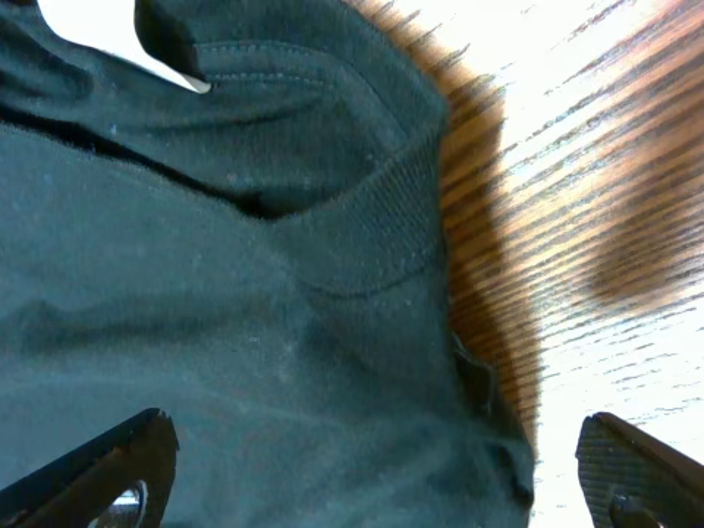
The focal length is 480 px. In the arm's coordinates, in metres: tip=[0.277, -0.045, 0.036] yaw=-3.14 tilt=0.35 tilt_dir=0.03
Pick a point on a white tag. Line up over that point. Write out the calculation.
White tag: at (94, 22)
Where the gripper would land: (419, 347)
Offset right in the image ≈ -0.087 m
Offset up in the image ≈ 0.076 m
Image right, in the arm's axes = (cos(yaw), sin(yaw)) = (cos(-3.14), sin(-3.14)) = (-1.000, -0.002)
Image up, in the arm's axes = (-sin(yaw), cos(yaw)) = (0.002, -1.000)
Move = offset right × image right + offset up × image up = -0.087 × (-1.000, -0.002) + 0.076 × (0.002, -1.000) = (0.087, -0.076) m
Target = tip + move = (0.277, -0.045) + (0.087, -0.076) = (0.364, -0.121) m
Length of the move = √(0.087² + (-0.076)²) = 0.116 m
Lined up already (within 0.02 m)? 0.116 ≥ 0.02, so no
